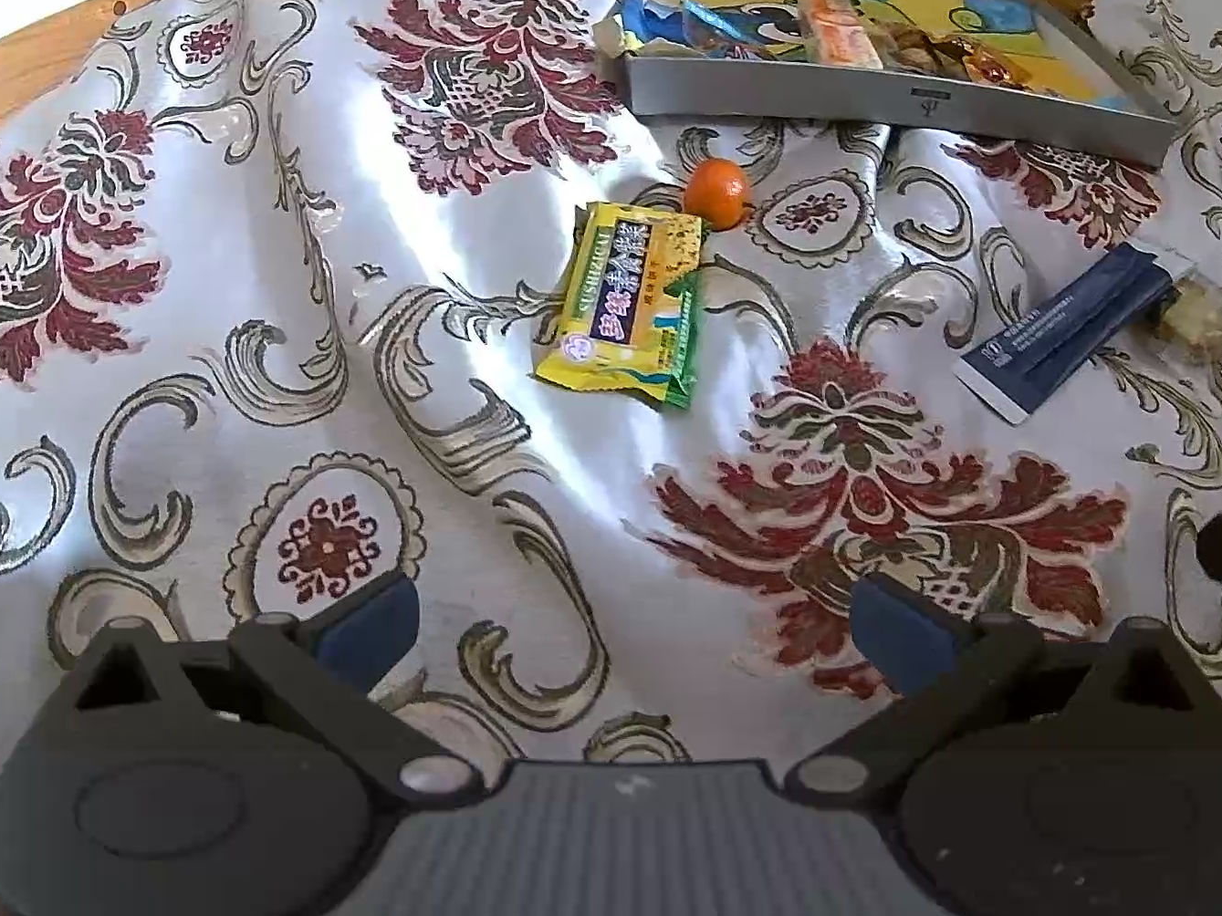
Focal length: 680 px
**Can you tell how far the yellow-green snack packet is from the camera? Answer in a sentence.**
The yellow-green snack packet sits about 270 mm away.

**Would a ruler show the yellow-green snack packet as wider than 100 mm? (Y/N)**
N

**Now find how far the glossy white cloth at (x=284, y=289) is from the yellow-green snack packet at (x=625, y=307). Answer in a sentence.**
The distance is about 145 mm.

